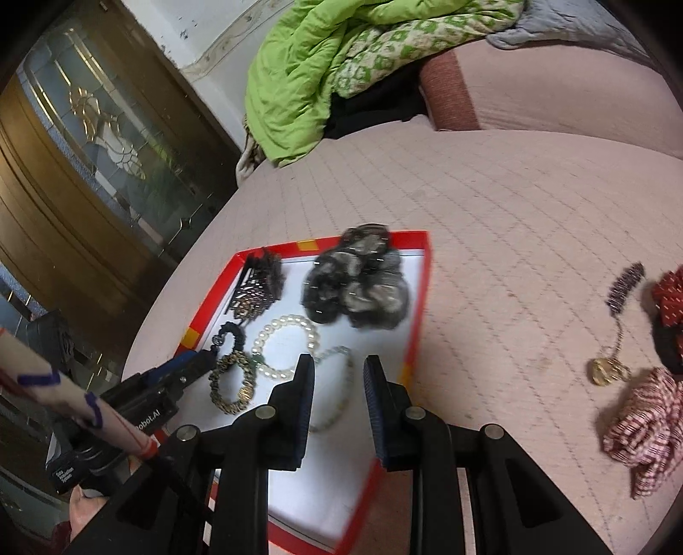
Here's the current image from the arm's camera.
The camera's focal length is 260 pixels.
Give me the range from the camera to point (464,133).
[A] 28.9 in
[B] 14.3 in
[B]
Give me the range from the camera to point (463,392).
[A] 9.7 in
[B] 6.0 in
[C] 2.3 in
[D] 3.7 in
[B]
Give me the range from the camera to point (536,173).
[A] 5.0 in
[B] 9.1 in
[B]
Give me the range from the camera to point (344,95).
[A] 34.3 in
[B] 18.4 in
[B]
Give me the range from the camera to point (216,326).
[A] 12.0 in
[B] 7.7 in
[A]
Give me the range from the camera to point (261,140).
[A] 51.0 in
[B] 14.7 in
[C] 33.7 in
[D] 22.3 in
[D]
